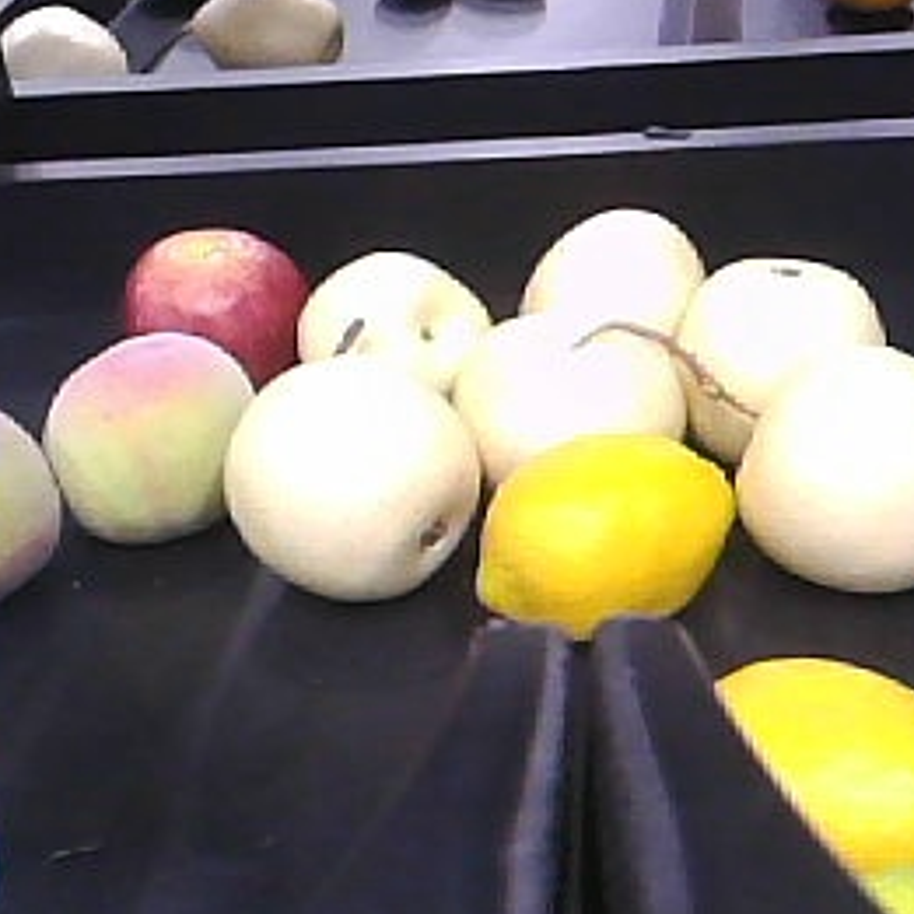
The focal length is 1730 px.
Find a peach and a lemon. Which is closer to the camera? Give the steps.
Peach: pixel (141, 414), depth ~ 61.9 cm
Lemon: pixel (611, 527), depth ~ 54.3 cm
Depths: 54.3 < 61.9
Closer to the camera: lemon
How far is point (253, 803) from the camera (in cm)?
51.4
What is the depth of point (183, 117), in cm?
89.6
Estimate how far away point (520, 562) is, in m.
0.54
